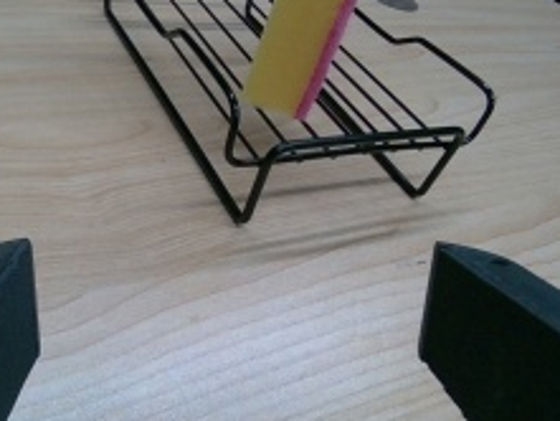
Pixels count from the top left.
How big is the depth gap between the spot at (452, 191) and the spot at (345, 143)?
8.9 centimetres farther.

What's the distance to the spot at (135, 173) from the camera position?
The spot at (135, 173) sits about 24.4 centimetres away.

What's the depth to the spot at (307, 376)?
It's about 19.8 centimetres away.

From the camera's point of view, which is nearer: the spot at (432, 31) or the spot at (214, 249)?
Closer: the spot at (214, 249)

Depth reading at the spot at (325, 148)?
Approximately 22.7 centimetres.

